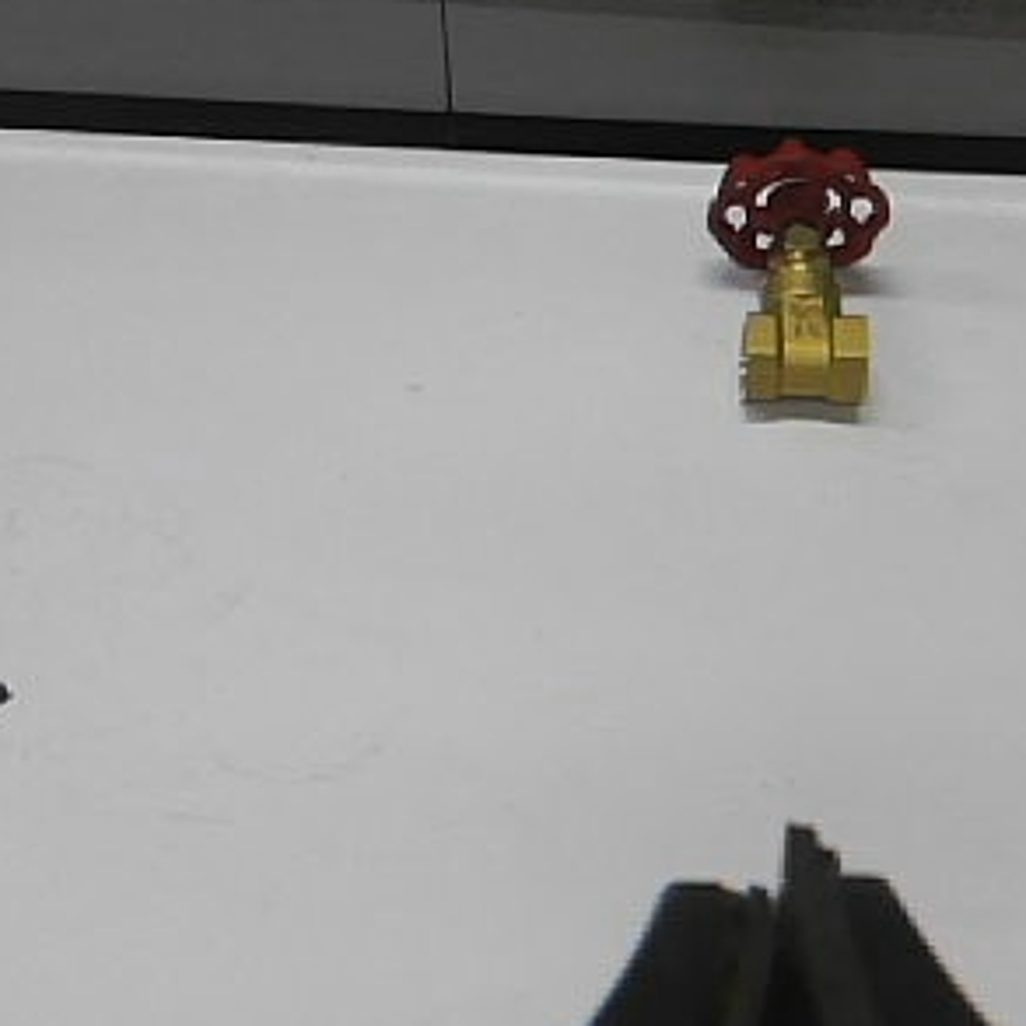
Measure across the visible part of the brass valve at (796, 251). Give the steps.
Real size ≈ 7.3 cm
Endpoints: (791, 402), (801, 143)
Size in the image = √((801 − 791)² + (402 − 143)²) = 259 px
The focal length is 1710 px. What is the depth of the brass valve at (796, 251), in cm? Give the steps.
Distance = focal length × real size ÷ size in the image = 1710 × 7.3 ÷ 259 = 48.2 cm
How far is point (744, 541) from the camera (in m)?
0.442
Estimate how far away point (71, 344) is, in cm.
47.1
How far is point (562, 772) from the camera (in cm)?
38.8
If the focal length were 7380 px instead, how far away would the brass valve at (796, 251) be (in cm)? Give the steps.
Distance = focal length × real size ÷ size in the image = 7380 × 7.3 ÷ 259 = 208.0 cm
